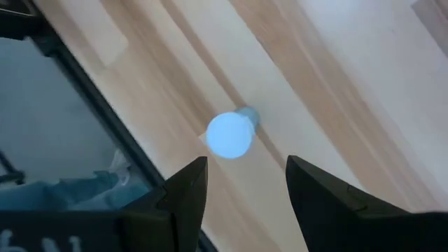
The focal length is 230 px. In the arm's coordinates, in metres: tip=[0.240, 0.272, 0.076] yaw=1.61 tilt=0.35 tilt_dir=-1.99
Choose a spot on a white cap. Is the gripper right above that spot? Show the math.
White cap: at (229, 134)
Spot straight below the gripper: (271, 130)
Error right in the image: about -0.015 m
Error up in the image: about 0.011 m
Image right, in the arm's axes = (cos(yaw), sin(yaw)) = (cos(1.61), sin(1.61)) = (-0.039, 0.999)
Image up, in the arm's axes = (-sin(yaw), cos(yaw)) = (-0.999, -0.039)
Move = error right * image right + error up * image up = -0.015 * (-0.039, 0.999) + 0.011 * (-0.999, -0.039) = (-0.010, -0.015) m
Goal = tip + move = (0.240, 0.272) + (-0.010, -0.015) = (0.230, 0.257) m
Distance to move = sqrt((-0.010)^2 + (-0.015)^2) = 0.018 m
Lined up (within 0.02 m)? 0.018 < 0.02, so yes
